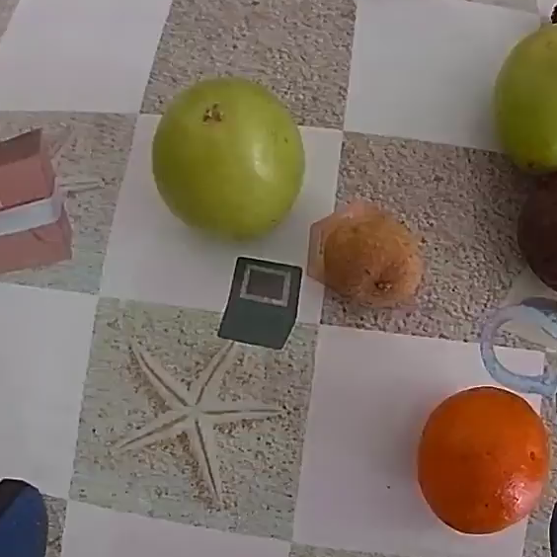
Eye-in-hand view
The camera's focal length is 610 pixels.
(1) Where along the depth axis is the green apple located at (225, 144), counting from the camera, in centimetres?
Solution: It's roughly 13 centimetres from the lens.
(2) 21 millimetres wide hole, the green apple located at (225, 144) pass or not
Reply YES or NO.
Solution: NO
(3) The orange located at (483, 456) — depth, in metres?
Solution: 0.13 metres or so.
